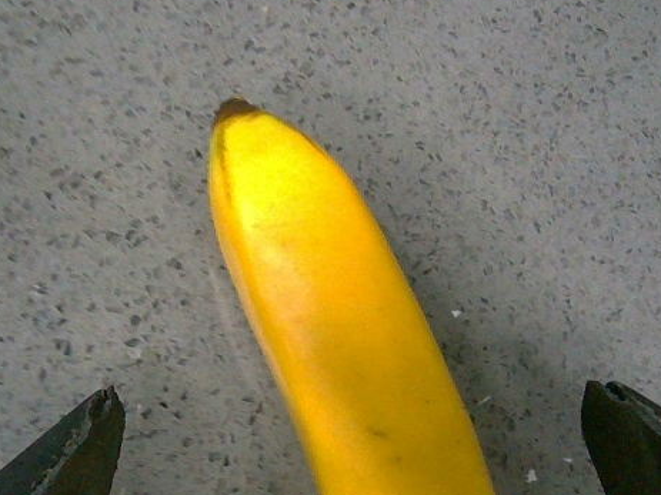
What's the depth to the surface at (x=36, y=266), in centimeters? It's roughly 12.6 cm from the lens.
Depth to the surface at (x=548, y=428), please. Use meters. 0.154 m or so.
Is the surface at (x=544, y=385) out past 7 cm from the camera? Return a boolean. true
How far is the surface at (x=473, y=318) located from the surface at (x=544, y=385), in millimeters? Just about 27 mm.
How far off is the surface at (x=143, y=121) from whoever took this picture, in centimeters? Close to 14.2 cm.
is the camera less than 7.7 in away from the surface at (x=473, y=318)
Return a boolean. true
